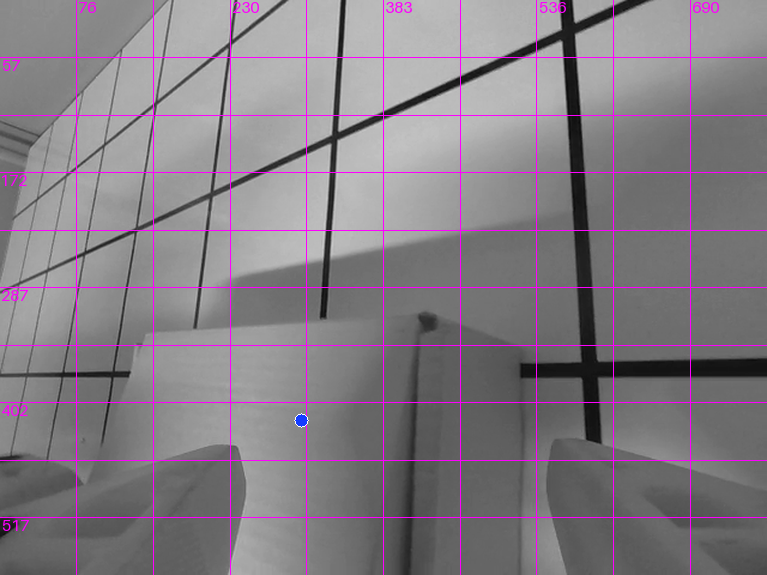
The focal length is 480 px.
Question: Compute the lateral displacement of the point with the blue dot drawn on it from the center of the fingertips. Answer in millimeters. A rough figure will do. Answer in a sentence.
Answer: Laterally, the point with the blue dot drawn on it lies away from the gripper tips by 23 mm left.

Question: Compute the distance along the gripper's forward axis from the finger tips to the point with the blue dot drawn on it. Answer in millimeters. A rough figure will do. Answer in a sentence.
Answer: In the pointing direction, the distance still to close between the jaws and the point with the blue dot drawn on it is 24 mm.

